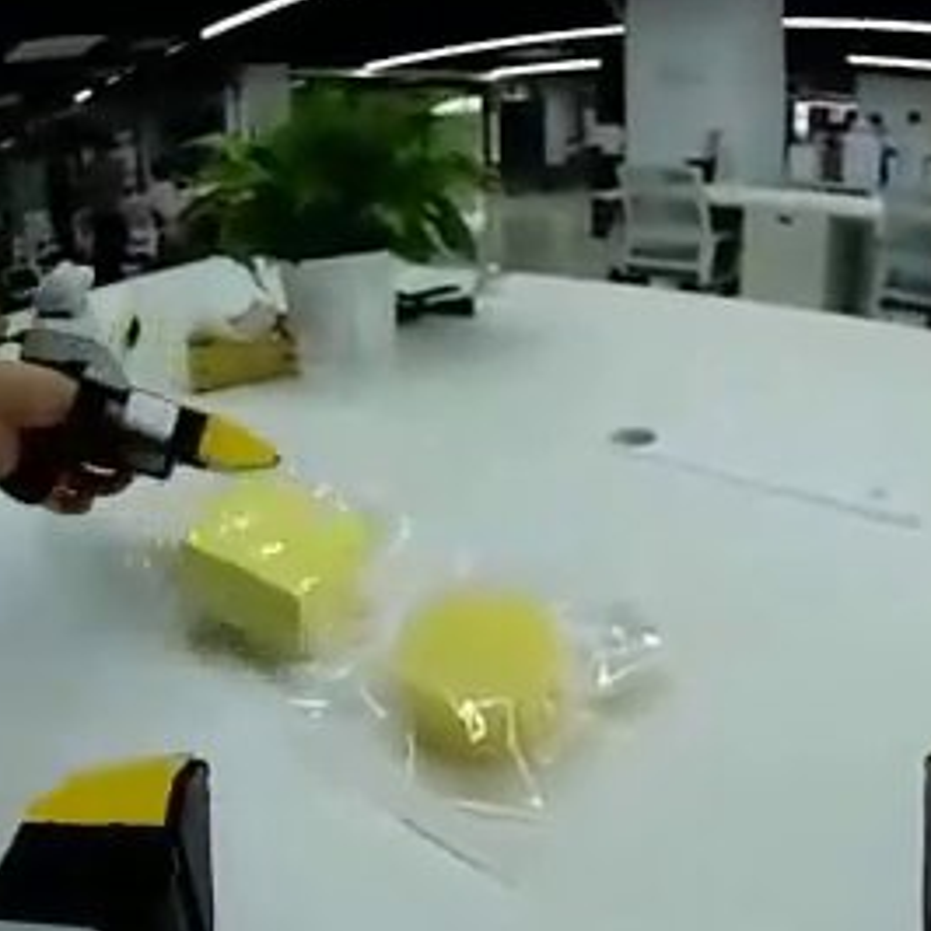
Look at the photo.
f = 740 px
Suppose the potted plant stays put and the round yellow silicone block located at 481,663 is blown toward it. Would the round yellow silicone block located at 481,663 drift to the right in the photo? no
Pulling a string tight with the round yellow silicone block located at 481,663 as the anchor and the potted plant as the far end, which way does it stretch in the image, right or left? left
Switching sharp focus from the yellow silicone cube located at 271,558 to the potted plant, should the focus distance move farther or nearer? farther
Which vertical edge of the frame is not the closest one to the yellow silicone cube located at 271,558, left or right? right
